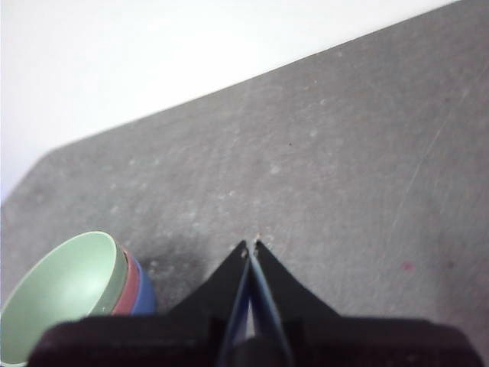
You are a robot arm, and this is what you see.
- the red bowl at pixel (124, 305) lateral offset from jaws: 12 centimetres left
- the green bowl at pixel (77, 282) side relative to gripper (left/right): left
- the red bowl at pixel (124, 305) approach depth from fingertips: 16 centimetres
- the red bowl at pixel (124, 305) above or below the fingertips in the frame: below
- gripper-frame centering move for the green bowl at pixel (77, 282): 21 centimetres left; 20 centimetres down
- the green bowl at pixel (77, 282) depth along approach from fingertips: 24 centimetres
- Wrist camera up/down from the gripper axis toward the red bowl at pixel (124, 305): down
